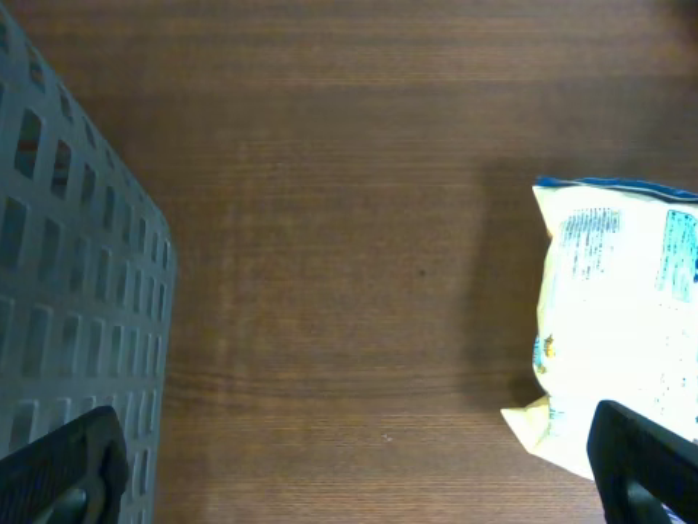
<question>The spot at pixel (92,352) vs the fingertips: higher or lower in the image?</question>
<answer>Higher.</answer>
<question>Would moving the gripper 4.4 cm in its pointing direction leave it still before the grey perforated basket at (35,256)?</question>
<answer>Yes.</answer>
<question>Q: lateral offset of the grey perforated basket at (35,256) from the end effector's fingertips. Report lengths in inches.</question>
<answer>5.0 in to the left.</answer>
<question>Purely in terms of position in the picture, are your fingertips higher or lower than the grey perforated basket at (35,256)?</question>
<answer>Lower.</answer>
